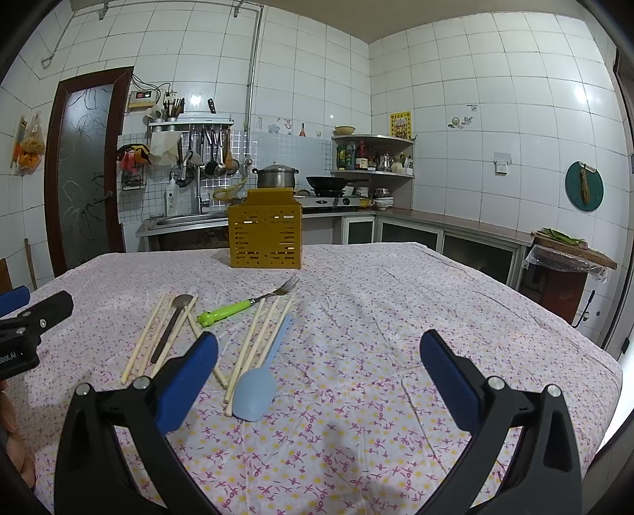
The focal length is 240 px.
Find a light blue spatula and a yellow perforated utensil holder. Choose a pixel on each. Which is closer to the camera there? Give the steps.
Light blue spatula: pixel (254, 392), depth ≈ 17.3 cm
Yellow perforated utensil holder: pixel (265, 226), depth ≈ 47.8 cm
Depths: 17.3 < 47.8
Closer: light blue spatula
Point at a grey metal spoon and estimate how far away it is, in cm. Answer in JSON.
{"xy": [181, 301], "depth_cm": 32.9}
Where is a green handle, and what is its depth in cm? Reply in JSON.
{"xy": [205, 319], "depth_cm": 27.8}
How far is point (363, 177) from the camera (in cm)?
219.9
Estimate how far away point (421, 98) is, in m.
1.714
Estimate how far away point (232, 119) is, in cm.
148.0
